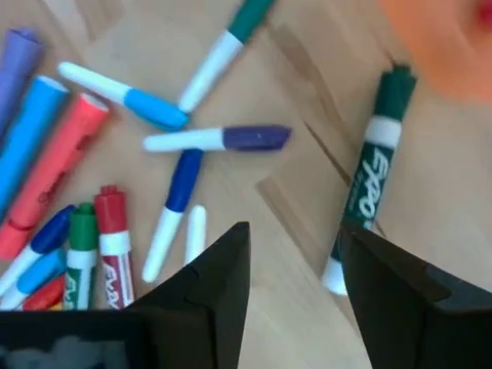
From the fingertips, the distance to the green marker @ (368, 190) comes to 8cm.
